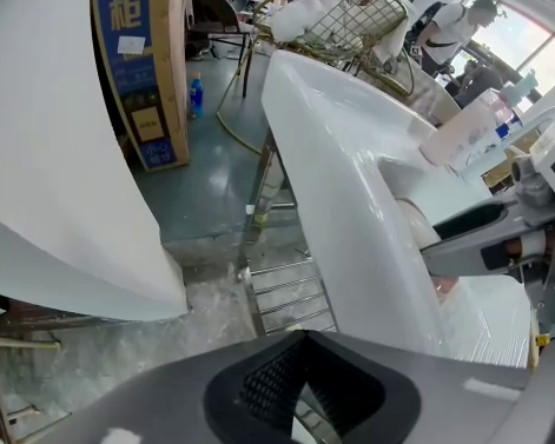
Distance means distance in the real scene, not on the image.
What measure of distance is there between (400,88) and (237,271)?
1.396 meters

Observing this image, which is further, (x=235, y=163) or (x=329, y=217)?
(x=235, y=163)

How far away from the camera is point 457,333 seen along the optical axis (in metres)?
0.111

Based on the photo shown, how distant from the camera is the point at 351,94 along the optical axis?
0.535 ft

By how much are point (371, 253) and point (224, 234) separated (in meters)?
0.566

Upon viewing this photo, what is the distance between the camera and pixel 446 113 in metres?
0.853

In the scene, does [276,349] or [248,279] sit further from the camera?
[248,279]

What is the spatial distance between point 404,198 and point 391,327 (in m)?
0.182

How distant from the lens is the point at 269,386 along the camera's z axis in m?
0.062

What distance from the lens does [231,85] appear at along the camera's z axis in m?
1.093

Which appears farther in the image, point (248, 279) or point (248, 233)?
point (248, 279)

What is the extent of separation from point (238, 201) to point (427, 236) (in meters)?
0.593

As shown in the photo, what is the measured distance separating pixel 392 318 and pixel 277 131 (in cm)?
15.6

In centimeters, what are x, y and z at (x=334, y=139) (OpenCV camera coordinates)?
(2.9, -4.6, 9.1)

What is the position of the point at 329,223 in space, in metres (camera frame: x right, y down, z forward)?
(0.028, 0.000, 0.094)

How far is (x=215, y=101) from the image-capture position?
944 mm

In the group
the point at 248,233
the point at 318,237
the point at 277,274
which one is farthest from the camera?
the point at 277,274

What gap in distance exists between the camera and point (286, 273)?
2.882 ft

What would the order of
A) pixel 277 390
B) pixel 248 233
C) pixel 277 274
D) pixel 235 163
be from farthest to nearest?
1. pixel 277 274
2. pixel 235 163
3. pixel 248 233
4. pixel 277 390

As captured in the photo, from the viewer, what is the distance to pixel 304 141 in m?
0.110

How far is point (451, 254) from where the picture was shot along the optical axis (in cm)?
9.7

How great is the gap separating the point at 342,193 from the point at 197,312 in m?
0.828

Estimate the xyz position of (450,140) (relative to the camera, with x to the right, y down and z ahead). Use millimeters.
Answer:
(222, -118, 164)
